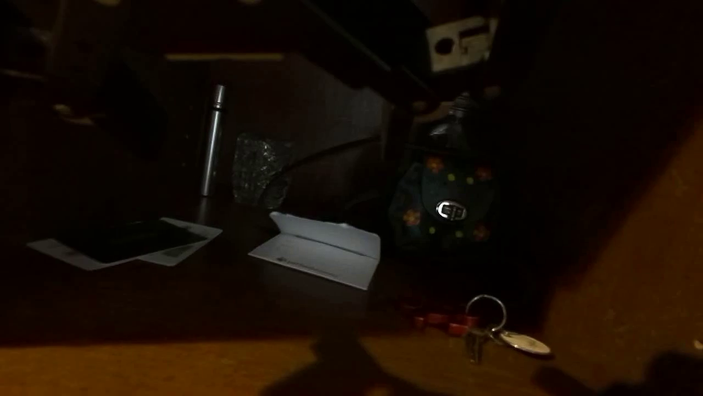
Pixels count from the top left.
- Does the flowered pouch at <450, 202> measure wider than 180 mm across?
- no
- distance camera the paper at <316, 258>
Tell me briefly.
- Depth: 315 mm.
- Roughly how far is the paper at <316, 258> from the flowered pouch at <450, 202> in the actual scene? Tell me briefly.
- They're about 124 mm apart.
